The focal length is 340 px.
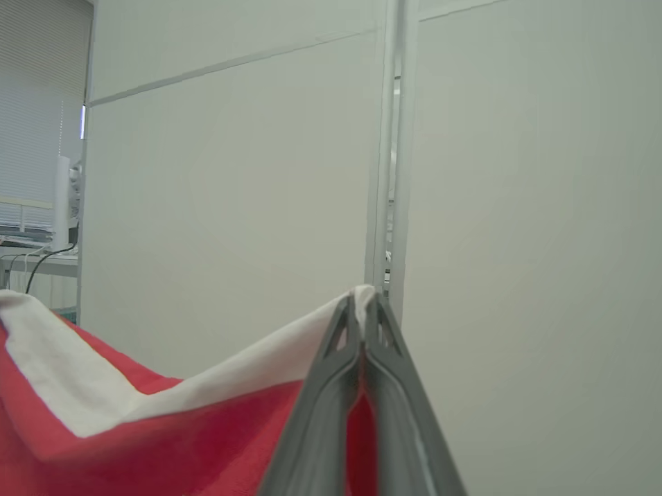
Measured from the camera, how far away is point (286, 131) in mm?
738

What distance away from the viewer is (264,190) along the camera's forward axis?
761mm

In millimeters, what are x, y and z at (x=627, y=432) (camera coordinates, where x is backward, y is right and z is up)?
(-419, 415, -258)

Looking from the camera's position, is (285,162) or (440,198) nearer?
(440,198)

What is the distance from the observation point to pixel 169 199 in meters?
0.91

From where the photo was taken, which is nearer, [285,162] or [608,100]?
[608,100]

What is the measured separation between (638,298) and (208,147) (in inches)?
34.54

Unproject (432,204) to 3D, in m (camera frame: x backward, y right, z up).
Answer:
(-0.586, 0.173, 0.074)

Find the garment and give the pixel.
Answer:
[54,413]

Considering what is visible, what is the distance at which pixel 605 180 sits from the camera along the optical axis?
457 mm

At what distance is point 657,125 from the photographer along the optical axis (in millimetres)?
427

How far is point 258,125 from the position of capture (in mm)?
776

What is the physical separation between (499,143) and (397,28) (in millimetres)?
276

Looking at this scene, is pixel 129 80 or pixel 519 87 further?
pixel 129 80

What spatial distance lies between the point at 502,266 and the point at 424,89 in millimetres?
330

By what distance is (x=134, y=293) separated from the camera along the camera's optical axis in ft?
3.17

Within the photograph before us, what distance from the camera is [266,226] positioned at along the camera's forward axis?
2.474 feet

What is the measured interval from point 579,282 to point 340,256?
398 mm
